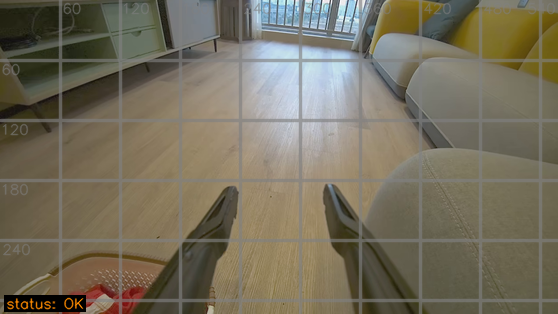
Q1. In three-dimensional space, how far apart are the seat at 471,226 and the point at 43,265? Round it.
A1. 34 inches

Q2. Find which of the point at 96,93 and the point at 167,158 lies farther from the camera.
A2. The point at 96,93

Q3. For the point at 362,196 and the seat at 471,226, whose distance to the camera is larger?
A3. The point at 362,196

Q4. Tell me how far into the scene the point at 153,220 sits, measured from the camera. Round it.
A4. 25 inches

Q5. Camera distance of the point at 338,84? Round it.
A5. 73 inches

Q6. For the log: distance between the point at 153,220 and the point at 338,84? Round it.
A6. 67 inches

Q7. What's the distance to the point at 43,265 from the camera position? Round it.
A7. 20 inches

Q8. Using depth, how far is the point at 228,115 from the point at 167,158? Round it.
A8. 18 inches

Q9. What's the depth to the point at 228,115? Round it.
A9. 48 inches

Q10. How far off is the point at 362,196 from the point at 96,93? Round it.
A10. 67 inches

